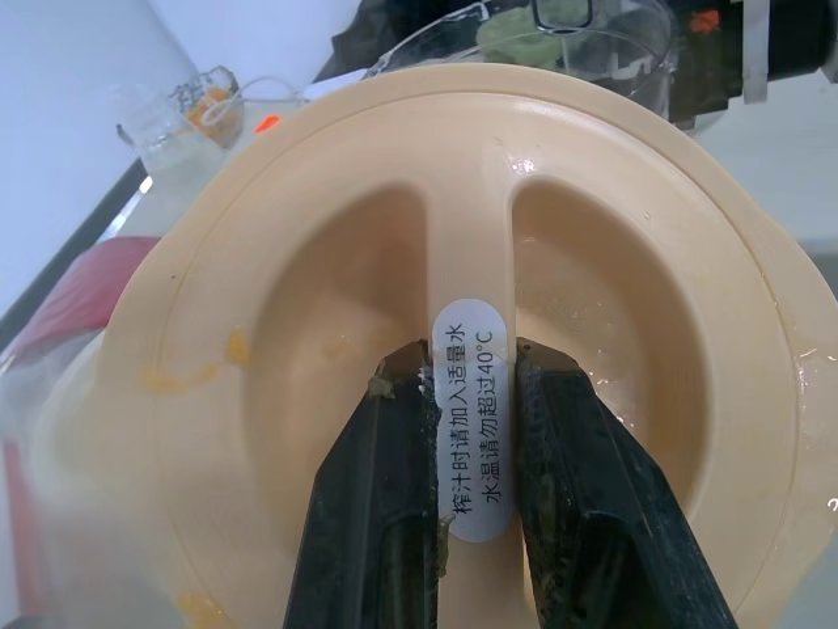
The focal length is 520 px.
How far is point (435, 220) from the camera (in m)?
0.098
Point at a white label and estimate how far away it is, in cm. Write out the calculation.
Position in the image: (469, 330)
Edges: (468, 299), (478, 541)
Apparent size = √((478 - 468)² + (541 - 299)²) = 242 px
Physical size ≈ 4.0 cm
Depth = focal length × physical size / apparent size = 520 × 4.0 / 242 = 8.6 cm
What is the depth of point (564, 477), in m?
0.064
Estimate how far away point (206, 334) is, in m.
0.098
